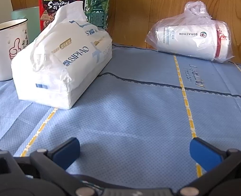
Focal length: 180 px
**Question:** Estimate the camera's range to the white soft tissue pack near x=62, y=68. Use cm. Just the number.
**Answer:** 17.7

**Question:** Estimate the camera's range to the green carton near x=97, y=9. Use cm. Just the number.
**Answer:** 31.0

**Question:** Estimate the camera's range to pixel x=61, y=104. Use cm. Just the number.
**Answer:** 19.2

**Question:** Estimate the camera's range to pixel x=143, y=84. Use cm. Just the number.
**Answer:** 25.2

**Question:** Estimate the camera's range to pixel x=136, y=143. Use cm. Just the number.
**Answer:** 16.2

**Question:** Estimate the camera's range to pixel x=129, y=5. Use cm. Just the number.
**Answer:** 41.0

